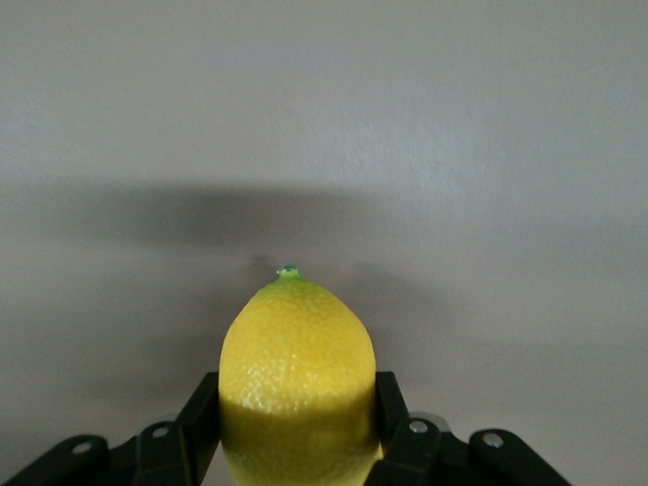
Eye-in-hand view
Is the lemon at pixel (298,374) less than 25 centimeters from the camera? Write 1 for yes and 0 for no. 1
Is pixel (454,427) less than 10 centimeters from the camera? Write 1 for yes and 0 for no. 0
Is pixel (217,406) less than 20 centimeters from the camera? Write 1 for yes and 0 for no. 1
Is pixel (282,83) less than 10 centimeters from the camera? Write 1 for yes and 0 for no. 0
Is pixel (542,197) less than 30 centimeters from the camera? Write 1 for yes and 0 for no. 1
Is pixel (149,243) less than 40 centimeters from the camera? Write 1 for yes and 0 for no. 1
